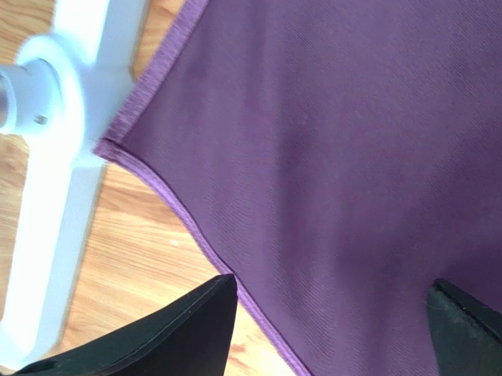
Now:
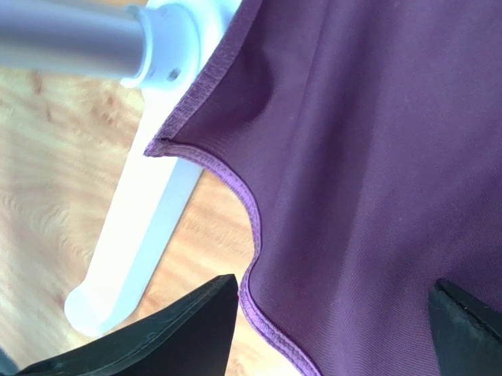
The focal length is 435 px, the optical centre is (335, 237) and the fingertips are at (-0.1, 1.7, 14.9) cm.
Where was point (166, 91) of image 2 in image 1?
[41, 134]
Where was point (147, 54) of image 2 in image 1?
[12, 105]
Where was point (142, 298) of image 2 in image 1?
[64, 327]
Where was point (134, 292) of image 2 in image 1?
[54, 321]
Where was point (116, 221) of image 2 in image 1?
[23, 256]
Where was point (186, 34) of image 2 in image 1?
[48, 85]
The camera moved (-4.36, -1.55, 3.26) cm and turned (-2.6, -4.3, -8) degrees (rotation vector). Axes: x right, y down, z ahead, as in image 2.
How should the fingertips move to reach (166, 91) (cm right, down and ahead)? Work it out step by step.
Match in image 1: (41, 134)
Lens distortion: small
Corrected for the turn = (41, 134) rotated by (2.6, 4.3, 8) degrees = (100, 81)
Shift in x = 100 - 166 = -66 px
Pixels from centre = 100 - 335 = -235 px
Depth = (focal length * move right - pixels from centre * move ahead) / shift = (435 * (-4.36) - (-235) * 3.26) / (-66) = (-1896.6 - (-766.1)) / (-66) = -1130.5 / (-66) = 17.1 cm
Right of the camera = (x - centre x) * depth / focal length = (166 - 335) * 17.1 / 435 = -6.6 cm
Down from the camera = (y - centre y) * depth / focal length = (91 - 237) * 17.1 / 435 = -5.7 cm
From the fingertips = (right, down, depth) - fingertips = (-6.6, -5.7, 17.1) - (-0.1, 1.7, 14.9) = (-6.5, -7.4, 2.2) cm
Would the fingertips close on that exact spot? no
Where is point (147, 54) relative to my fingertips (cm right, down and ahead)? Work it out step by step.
Match in image 1: (12, 105)
Lens distortion: small
Corrected for the turn = (12, 105) rotated by (2.6, 4.3, 8) degrees = (77, 50)
Shift in x = 77 - 147 = -70 px
Pixels from centre = 77 - 335 = -258 px
Depth = (focal length * move right - pixels from centre * move ahead) / shift = (435 * (-4.36) - (-258) * 3.26) / (-70) = (-1896.6 - (-841.08)) / (-70) = -1055.52 / (-70) = 15.1 cm
Right of the camera = (x - centre x) * depth / focal length = (147 - 335) * 15.1 / 435 = -6.5 cm
Down from the camera = (y - centre y) * depth / focal length = (54 - 237) * 15.1 / 435 = -6.4 cm
From the fingertips = (right, down, depth) - fingertips = (-6.5, -6.4, 15.1) - (-0.1, 1.7, 14.9) = (-6.4, -8.1, 0.2) cm
Would the fingertips close on that exact spot? no
